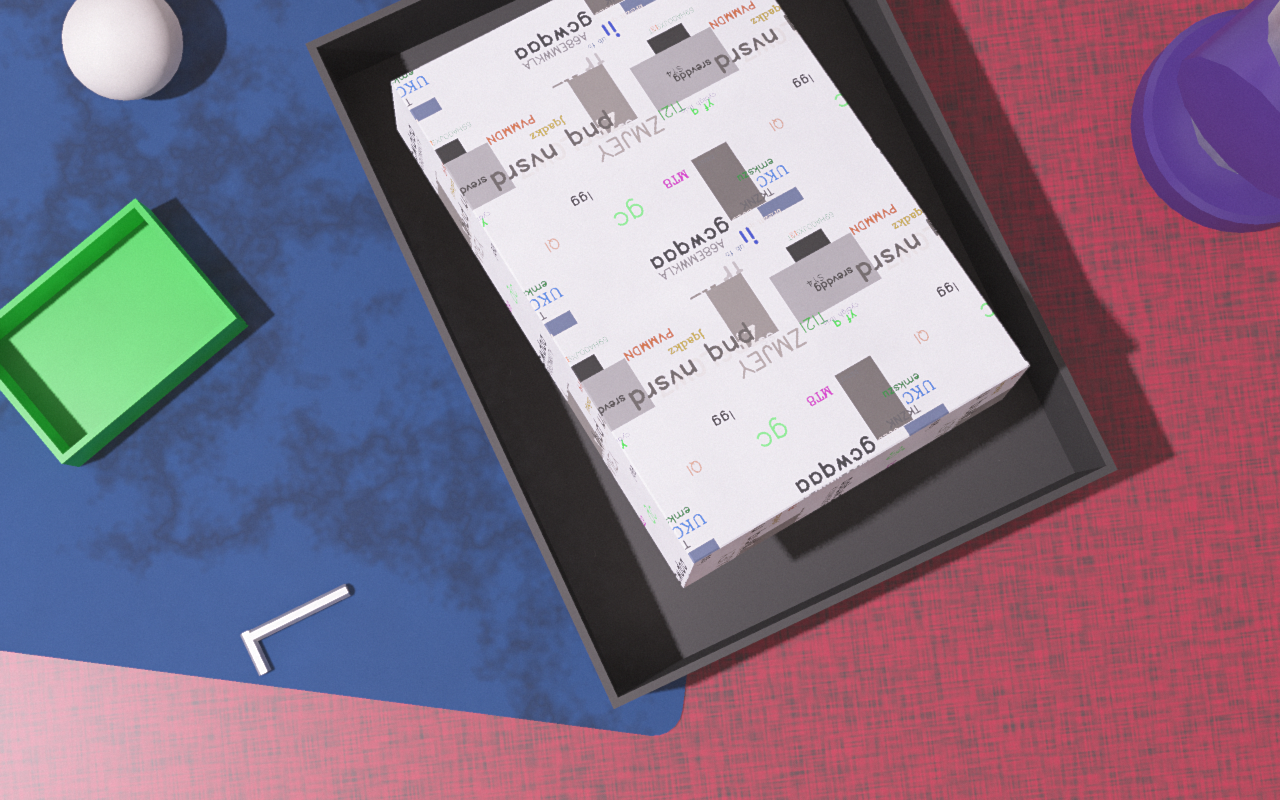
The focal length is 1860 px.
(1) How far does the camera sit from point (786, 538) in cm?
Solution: 106.9 cm.
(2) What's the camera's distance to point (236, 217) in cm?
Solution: 108.8 cm.
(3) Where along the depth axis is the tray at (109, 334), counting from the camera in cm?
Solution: 107.9 cm.
